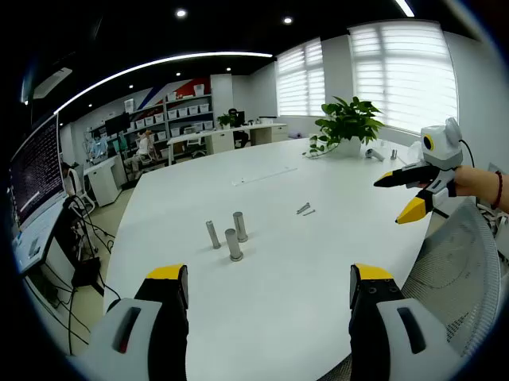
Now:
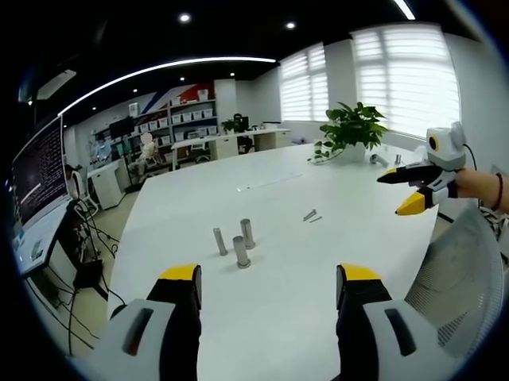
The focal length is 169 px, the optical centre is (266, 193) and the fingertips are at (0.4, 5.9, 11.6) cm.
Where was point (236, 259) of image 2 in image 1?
[229, 253]
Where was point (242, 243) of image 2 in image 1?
[234, 236]
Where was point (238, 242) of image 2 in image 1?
[231, 235]
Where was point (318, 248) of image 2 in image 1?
[312, 242]
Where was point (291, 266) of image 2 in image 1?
[284, 259]
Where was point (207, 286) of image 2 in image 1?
[197, 282]
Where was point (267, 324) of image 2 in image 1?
[259, 317]
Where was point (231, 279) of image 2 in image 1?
[224, 273]
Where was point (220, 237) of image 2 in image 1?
[213, 230]
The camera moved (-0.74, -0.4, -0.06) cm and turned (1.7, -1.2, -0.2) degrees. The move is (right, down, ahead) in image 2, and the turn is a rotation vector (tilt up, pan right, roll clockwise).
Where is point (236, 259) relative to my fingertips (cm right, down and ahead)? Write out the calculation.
Same point in image 1: (229, 253)
Lens distortion: small
Without the rotation = (229, 253) rotated by (-1.7, 1.2, 0.2) degrees = (232, 258)
Disparity in x = 232 - 236 = -4 px, too small to triangulate
Depth ~ 31.4 cm
Right of the camera ~ -5.9 cm
Down from the camera ~ 13.2 cm
From the fingertips = (right, down, depth) - fingertips = (-5.9, 13.2, 31.4) - (0.4, 5.9, 11.6) = (-6.3, 7.3, 19.8) cm
If I closed now, would that point be between the fingertips? no
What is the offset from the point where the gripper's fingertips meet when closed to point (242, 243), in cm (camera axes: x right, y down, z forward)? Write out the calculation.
Same point in image 1: (234, 236)
Lens distortion: small
Without the rotation = (234, 236) rotated by (-1.7, 1.2, 0.2) degrees = (237, 241)
Disparity in x = 237 - 242 = -5 px, too small to triangulate
Depth ~ 27.5 cm
Right of the camera ~ -4.0 cm
Down from the camera ~ 8.4 cm
From the fingertips = (right, down, depth) - fingertips = (-4.0, 8.4, 27.5) - (0.4, 5.9, 11.6) = (-4.4, 2.5, 15.9) cm
If I closed now, would that point be between the fingertips? no
